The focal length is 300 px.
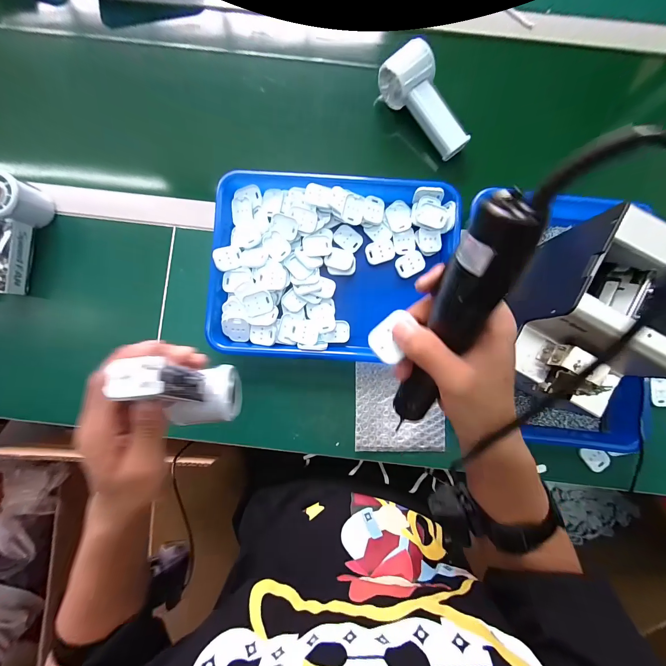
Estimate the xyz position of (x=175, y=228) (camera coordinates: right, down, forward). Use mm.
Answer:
(-226, -151, 433)

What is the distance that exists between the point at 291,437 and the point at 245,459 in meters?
0.150

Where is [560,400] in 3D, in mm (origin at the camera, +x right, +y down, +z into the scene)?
(257, 77, 342)

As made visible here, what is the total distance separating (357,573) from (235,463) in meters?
0.269

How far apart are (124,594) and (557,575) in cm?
40.7

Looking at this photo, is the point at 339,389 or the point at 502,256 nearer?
the point at 502,256

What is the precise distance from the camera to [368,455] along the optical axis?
0.420m

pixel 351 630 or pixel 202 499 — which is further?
pixel 202 499

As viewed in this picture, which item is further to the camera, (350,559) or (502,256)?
(350,559)

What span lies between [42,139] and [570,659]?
1.748 metres

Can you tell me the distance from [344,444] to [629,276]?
38.3cm

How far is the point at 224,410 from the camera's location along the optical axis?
0.305 metres

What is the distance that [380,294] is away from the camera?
0.430m

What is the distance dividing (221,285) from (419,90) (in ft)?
1.240

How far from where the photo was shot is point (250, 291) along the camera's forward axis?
0.403 metres

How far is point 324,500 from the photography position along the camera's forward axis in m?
0.400

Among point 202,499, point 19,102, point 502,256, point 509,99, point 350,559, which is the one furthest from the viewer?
point 19,102

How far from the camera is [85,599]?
260mm

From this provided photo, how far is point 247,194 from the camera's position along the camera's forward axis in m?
0.421

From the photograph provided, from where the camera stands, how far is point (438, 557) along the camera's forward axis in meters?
0.367

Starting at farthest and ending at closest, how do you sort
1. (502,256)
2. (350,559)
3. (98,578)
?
(350,559) → (98,578) → (502,256)

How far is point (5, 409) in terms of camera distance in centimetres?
47.4

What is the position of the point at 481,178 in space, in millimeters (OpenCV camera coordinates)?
(483, -503, 983)
